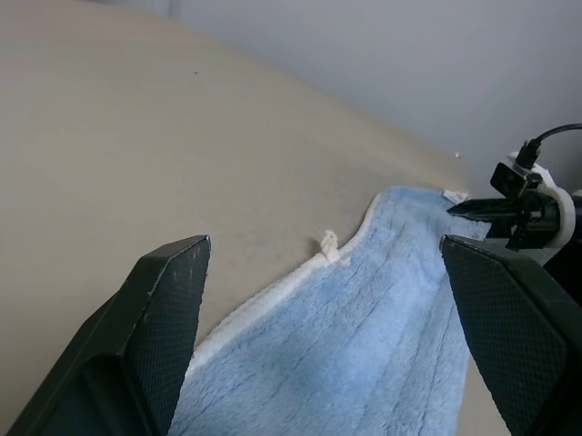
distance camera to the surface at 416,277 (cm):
26.6
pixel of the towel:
364,344
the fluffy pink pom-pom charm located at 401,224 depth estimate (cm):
No fluffy pink pom-pom charm in this image.
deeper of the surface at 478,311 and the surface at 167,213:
surface at 167,213
